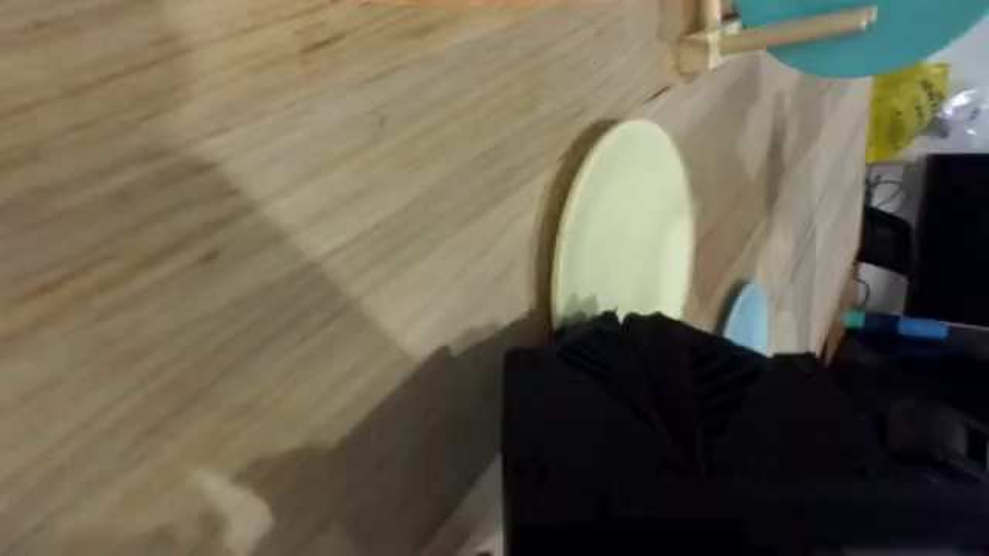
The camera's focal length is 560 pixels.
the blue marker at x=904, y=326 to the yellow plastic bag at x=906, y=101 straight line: 109.7 centimeters.
